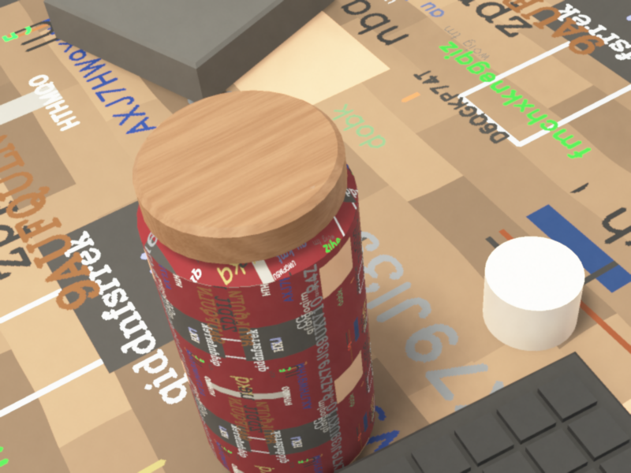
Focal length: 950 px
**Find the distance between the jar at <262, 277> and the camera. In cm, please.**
Roughly 27.4 centimeters.

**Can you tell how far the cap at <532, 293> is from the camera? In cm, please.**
Roughly 38.8 centimeters.

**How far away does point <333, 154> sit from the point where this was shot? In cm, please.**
Roughly 27.9 centimeters.

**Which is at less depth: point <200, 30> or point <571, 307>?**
Point <571, 307>.

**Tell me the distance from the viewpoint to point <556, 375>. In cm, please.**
Roughly 37.7 centimeters.

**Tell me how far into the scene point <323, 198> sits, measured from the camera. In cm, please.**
Roughly 27.0 centimeters.

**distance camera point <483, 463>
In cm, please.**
Roughly 35.3 centimeters.

